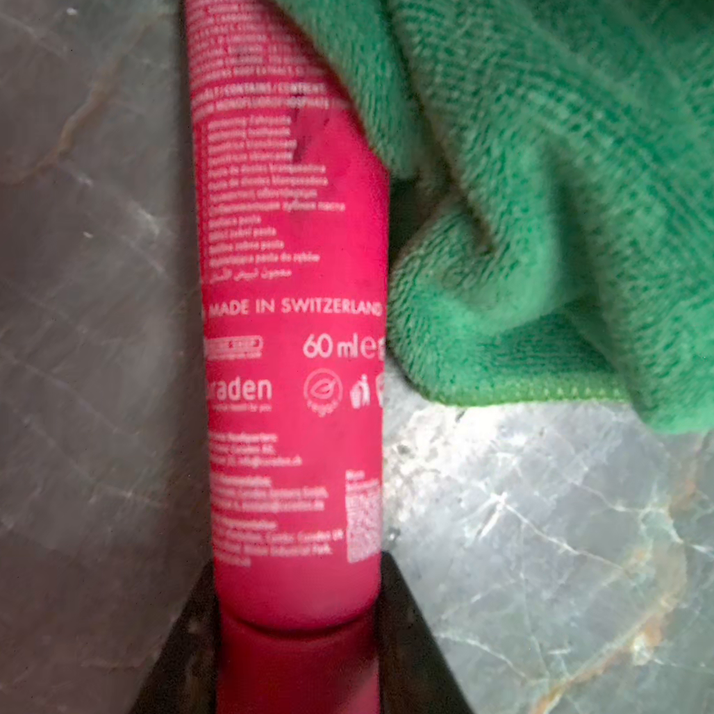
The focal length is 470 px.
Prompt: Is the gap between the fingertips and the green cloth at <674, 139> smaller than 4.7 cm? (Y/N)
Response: N

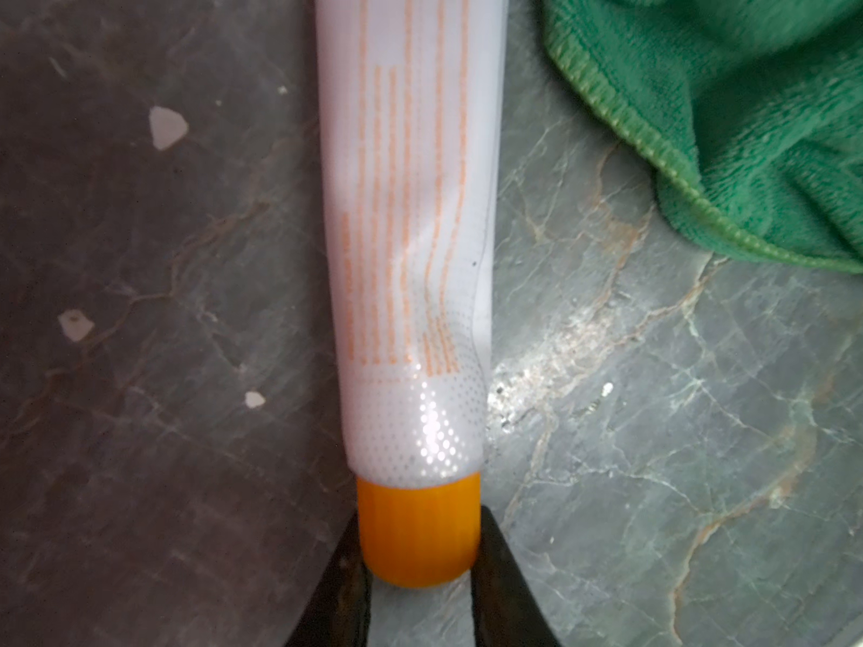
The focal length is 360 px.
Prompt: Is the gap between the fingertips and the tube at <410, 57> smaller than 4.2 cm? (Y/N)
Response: N

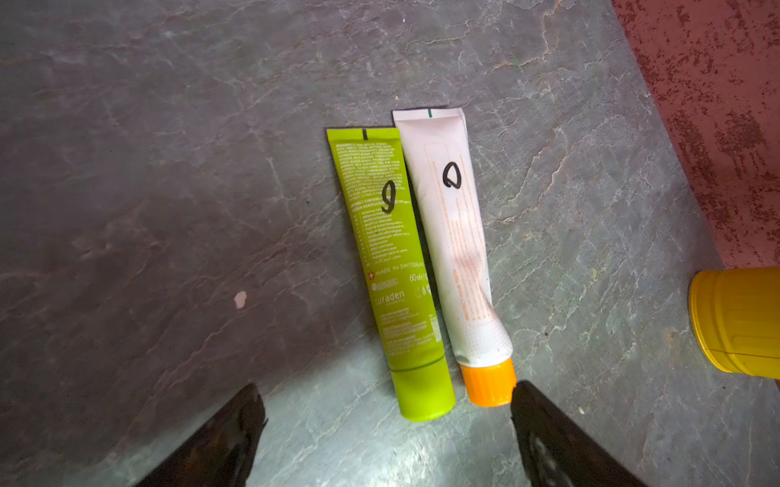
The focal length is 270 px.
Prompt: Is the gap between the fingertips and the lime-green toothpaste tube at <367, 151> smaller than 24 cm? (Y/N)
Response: Y

